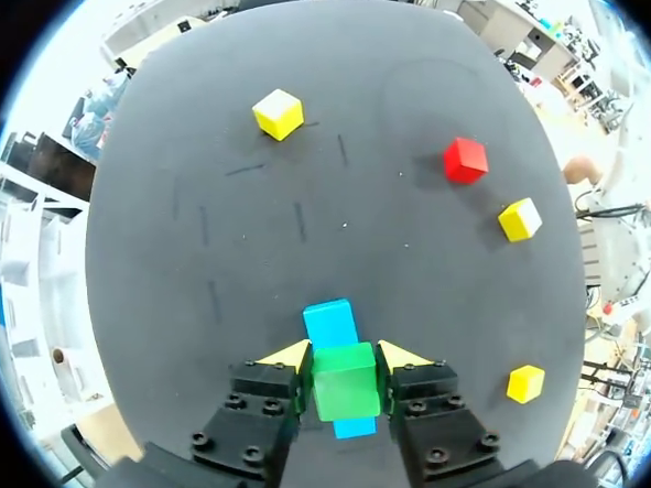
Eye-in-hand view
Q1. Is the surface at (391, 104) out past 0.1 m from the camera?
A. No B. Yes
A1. B

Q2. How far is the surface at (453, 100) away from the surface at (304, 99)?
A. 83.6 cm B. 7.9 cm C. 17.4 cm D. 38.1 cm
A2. C

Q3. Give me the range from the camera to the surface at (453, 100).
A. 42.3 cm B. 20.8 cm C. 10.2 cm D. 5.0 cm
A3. B

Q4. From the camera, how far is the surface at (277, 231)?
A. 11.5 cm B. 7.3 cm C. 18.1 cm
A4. C

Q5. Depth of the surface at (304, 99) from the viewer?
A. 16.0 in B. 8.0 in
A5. B

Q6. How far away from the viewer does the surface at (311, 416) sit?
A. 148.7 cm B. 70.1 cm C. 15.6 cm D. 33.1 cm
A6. C

